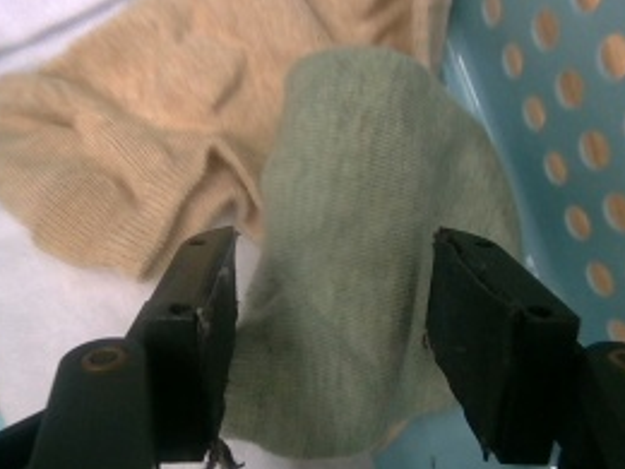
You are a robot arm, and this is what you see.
- Give me the depth of the spot at 37,294. Tell me briefly.
- 4.9 inches.
- depth from camera for the tan knitted sock near 123,164
Tell me briefly.
- I'd estimate 5.1 inches.
- Depth check: is the sage-green knitted sock near 364,272 in front of the spot at 493,162 from the camera's point of view? (Y/N)
- Y.
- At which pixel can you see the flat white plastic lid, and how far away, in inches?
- I don't see any flat white plastic lid in this image.
